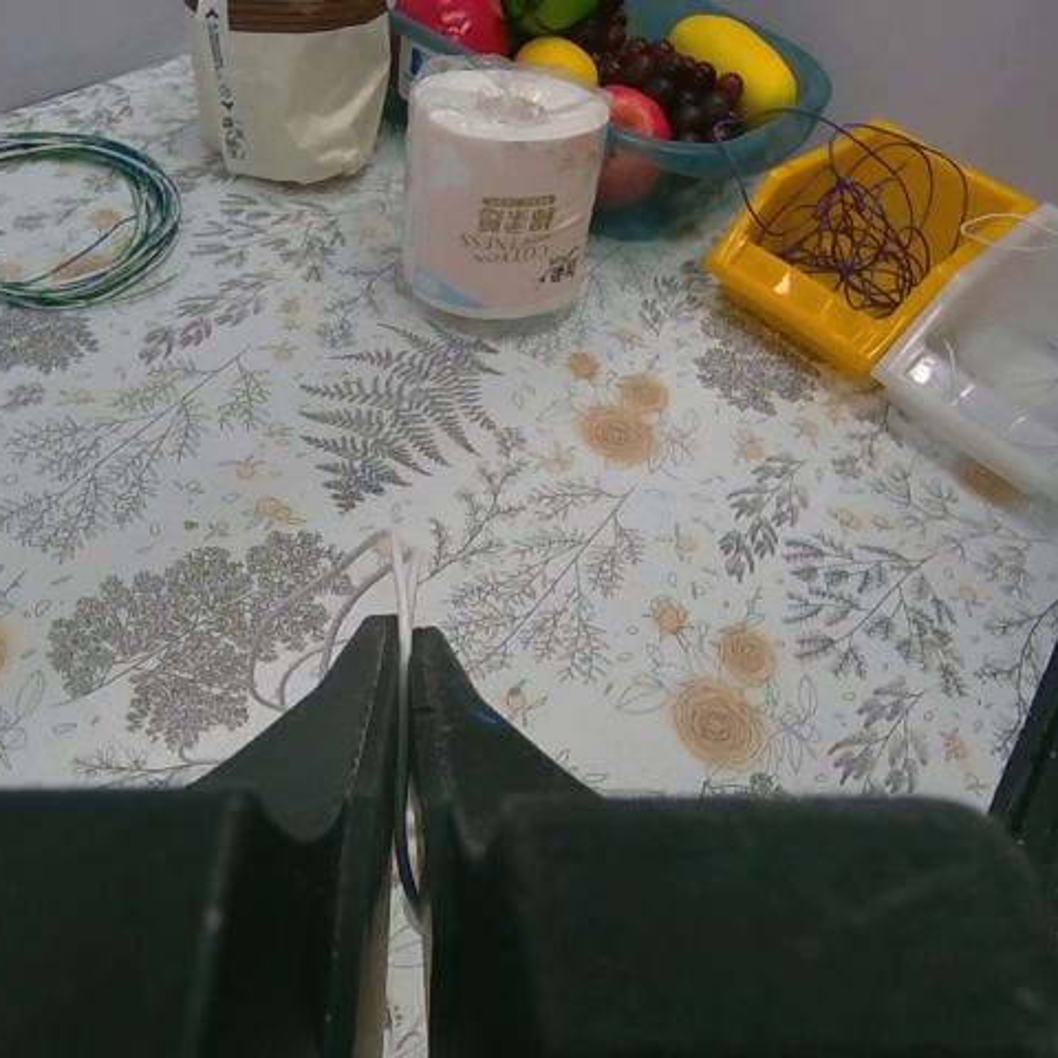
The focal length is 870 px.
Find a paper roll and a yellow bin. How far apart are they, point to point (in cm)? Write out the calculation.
Paper roll: pixel (505, 144), depth ≈ 42.7 cm
Yellow bin: pixel (799, 303), depth ≈ 51.4 cm
Offset in the image plane ≈ 19.3 cm
Depth offset = 51.4 - 42.7 = 8.7 cm
Straight-line distance = √(offset in the image plane² + depth offset²) = √(19.3² + 8.7²) = 21.2 cm
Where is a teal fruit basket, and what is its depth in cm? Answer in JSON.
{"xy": [697, 181], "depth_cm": 55.3}
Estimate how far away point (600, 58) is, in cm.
64.0
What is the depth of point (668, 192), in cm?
55.6
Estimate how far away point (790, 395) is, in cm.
51.7
